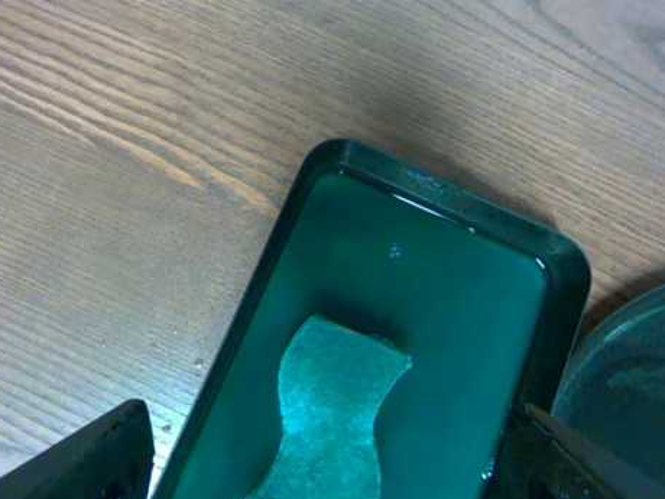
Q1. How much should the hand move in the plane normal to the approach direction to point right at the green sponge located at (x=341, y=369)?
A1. Right 1cm, down 10cm.

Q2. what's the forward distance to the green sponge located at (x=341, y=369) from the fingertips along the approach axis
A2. About 14cm.

